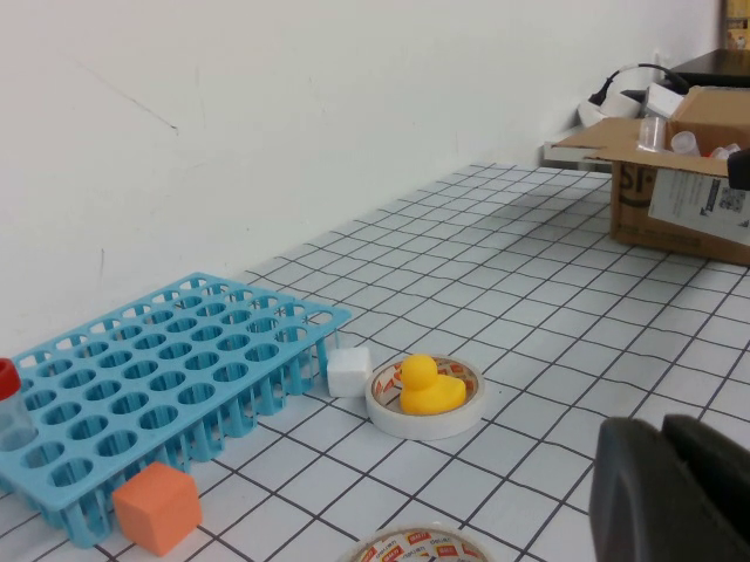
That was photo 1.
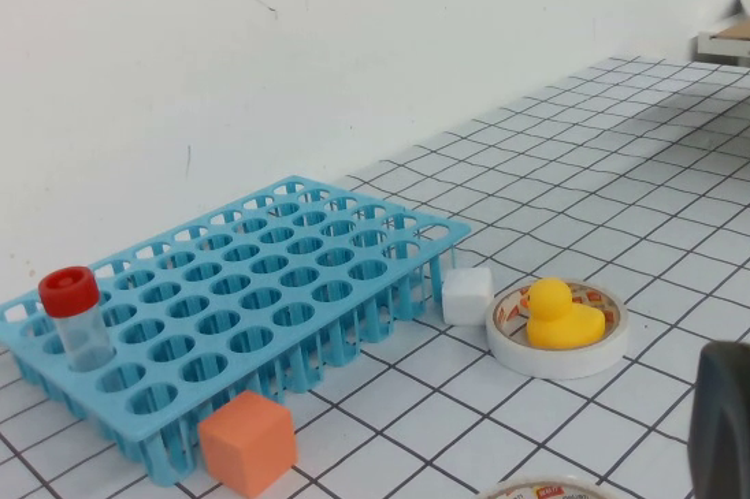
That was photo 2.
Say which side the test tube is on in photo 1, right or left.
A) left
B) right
B)
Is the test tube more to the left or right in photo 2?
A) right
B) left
B)
